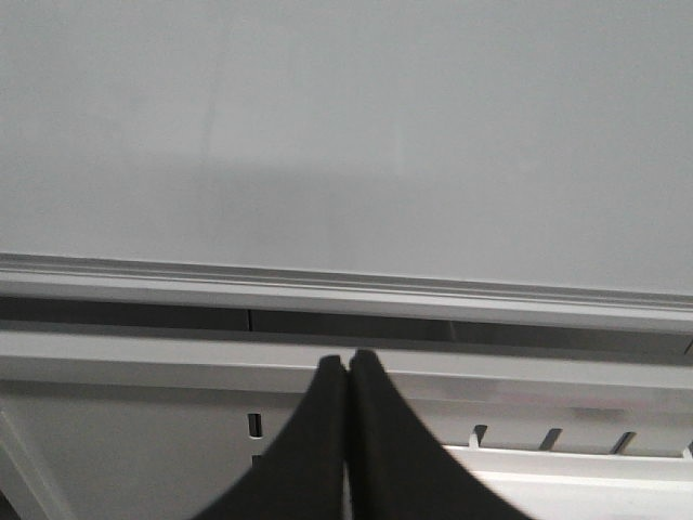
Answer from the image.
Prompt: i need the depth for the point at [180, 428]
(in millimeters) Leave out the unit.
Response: 292

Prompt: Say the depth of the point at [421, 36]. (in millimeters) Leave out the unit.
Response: 236

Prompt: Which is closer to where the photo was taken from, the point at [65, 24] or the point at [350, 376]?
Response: point at [350, 376]

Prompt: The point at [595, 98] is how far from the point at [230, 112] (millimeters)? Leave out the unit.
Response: 169

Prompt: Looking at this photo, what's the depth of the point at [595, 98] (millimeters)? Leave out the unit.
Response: 248

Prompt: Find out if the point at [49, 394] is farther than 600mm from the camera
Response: No

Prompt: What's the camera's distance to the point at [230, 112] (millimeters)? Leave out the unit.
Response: 244

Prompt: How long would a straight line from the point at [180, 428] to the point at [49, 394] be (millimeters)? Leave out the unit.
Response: 67

